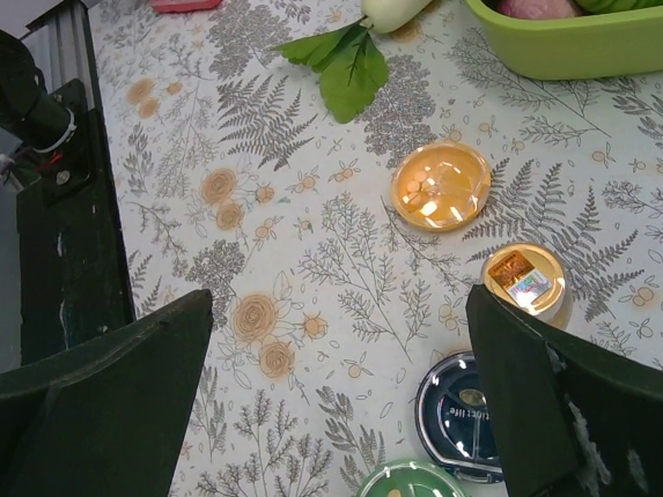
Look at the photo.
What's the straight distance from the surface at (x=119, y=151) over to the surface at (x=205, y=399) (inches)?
about 12.5 inches
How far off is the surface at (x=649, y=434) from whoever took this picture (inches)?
about 2.4 inches
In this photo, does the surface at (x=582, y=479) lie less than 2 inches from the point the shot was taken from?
no
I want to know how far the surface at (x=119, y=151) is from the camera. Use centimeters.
about 52.3 centimeters
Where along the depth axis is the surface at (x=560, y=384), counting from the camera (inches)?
about 3.4 inches
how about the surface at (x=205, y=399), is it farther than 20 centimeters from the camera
yes
